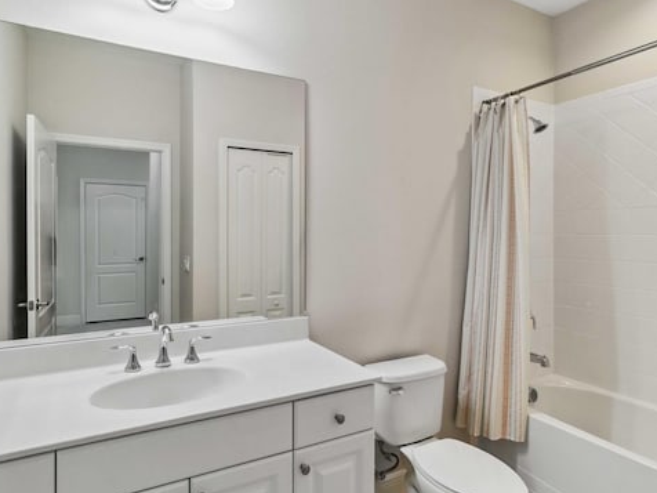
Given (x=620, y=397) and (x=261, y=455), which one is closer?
(x=261, y=455)

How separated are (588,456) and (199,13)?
2427mm

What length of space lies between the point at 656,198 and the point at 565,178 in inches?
19.7

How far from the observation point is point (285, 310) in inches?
68.9

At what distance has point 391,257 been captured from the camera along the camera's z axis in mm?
2039

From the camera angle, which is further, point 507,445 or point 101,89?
point 507,445

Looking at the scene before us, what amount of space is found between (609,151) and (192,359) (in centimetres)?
246

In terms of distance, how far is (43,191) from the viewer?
51.8 inches

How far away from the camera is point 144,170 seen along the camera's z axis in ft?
4.85

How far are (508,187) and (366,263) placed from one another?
31.4 inches

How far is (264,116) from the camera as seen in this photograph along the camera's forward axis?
1680 millimetres

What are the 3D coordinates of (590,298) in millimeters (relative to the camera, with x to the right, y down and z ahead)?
(1523, 305, 2499)

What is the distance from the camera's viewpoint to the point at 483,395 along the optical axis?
83.5 inches

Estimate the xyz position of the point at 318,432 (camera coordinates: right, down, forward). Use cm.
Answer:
(-3, 56, 126)

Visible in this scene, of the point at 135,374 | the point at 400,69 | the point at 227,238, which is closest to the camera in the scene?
the point at 135,374

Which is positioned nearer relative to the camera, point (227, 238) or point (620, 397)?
point (227, 238)

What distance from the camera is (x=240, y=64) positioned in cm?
163

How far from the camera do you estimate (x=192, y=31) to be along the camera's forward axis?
4.99ft

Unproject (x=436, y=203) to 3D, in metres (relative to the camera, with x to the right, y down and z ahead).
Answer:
(0.56, -0.22, 2.19)

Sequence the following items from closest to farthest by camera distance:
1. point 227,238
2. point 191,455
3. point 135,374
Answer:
point 191,455 → point 135,374 → point 227,238

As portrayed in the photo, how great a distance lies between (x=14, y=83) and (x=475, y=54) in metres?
2.14

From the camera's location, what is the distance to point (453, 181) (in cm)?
224

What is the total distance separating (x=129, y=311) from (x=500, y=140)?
1.86m
